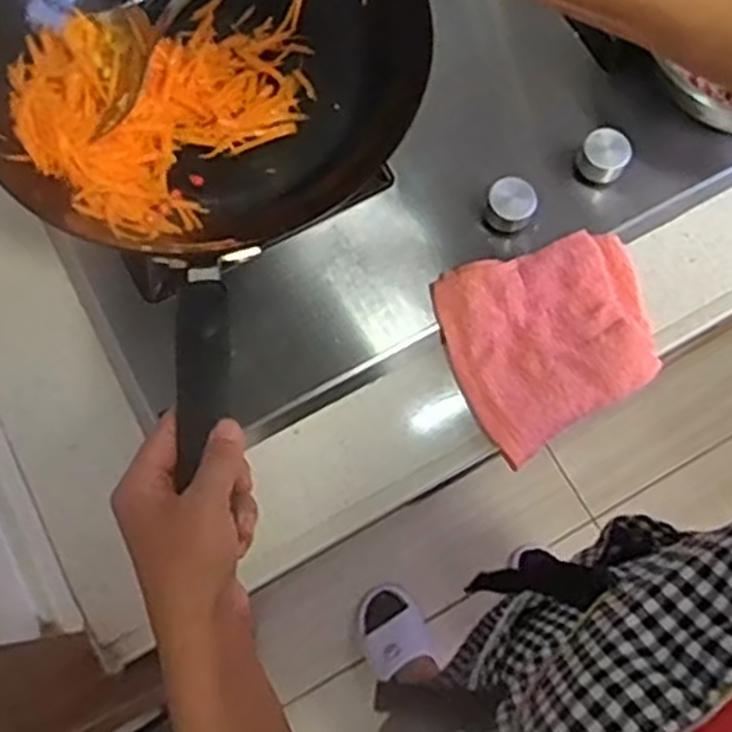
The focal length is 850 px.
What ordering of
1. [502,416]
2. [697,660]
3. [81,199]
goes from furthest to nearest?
1. [502,416]
2. [81,199]
3. [697,660]

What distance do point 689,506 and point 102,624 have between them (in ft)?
4.459

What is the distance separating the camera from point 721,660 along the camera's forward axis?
1.007ft

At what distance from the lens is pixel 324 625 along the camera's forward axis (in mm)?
1351

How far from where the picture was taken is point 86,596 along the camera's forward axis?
610mm

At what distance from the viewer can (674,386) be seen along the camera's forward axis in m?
1.614

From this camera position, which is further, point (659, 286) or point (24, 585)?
point (659, 286)

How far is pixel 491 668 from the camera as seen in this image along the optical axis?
0.546m

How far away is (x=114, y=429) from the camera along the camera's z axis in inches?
25.22

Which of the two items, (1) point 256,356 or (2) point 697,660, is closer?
(2) point 697,660

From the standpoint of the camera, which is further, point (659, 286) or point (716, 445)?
point (716, 445)

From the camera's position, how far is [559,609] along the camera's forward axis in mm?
551

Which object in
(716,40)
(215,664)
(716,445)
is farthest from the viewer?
(716,445)

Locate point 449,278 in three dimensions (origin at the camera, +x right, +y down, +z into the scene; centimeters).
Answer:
(6.4, -6.8, 65.2)

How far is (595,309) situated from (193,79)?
1.147ft

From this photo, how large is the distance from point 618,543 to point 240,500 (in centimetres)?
28.1

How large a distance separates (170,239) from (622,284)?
347mm

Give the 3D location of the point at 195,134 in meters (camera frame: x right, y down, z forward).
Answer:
(-0.128, -0.174, 0.620)

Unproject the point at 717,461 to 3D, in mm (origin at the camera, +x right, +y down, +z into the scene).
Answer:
(673, 181, 1662)

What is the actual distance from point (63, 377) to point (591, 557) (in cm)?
40.3

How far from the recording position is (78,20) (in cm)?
57.9

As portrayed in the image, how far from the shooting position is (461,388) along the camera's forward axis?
2.132 ft

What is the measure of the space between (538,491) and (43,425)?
3.148 feet
